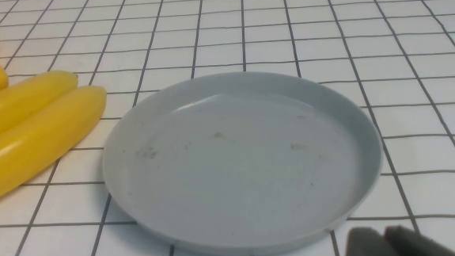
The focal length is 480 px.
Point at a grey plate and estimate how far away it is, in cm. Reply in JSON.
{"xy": [241, 158], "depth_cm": 35.4}
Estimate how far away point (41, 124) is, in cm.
35.9
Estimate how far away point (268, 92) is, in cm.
40.9
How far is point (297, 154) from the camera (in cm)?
35.1
